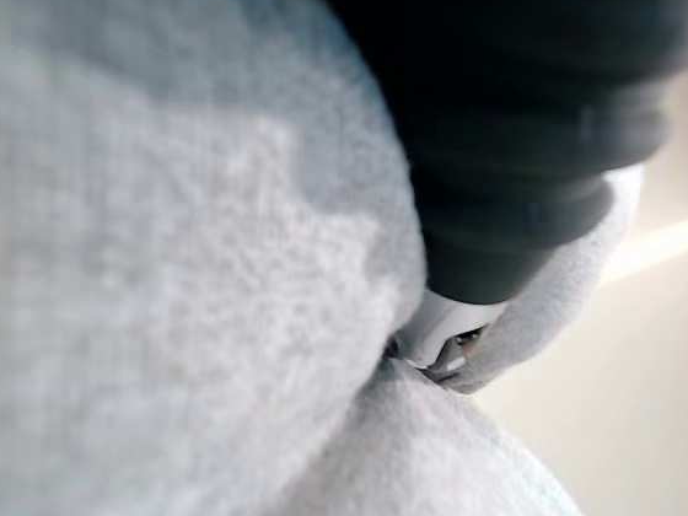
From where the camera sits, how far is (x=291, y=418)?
0.065 metres

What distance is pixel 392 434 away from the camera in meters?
0.080

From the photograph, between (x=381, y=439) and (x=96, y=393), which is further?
(x=381, y=439)

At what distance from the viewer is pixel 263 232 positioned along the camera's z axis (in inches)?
2.15

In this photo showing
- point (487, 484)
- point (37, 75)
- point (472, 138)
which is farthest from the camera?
point (487, 484)

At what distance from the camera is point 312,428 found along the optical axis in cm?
7.0

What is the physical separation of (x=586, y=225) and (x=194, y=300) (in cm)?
6.7

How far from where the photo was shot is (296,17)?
0.170 feet

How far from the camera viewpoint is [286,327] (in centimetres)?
6.0

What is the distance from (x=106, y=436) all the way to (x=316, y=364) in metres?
0.033

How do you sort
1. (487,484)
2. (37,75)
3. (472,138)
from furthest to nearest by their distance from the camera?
1. (487,484)
2. (472,138)
3. (37,75)

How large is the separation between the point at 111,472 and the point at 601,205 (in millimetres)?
85

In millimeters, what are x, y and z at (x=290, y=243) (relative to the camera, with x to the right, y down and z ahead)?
(-9, -2, 58)

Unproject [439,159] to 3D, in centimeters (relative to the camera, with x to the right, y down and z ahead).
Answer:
(1.6, -1.7, 6.4)

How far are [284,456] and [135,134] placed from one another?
5.6 centimetres

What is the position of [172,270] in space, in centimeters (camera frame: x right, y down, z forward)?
(-2.2, 0.2, 4.7)

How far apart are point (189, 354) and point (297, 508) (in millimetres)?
37

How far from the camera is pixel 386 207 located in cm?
6.8

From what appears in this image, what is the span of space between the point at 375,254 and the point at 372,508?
0.153 ft

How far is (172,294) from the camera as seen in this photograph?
4.7cm

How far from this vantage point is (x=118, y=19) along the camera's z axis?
4.1 centimetres

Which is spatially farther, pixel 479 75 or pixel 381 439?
pixel 381 439
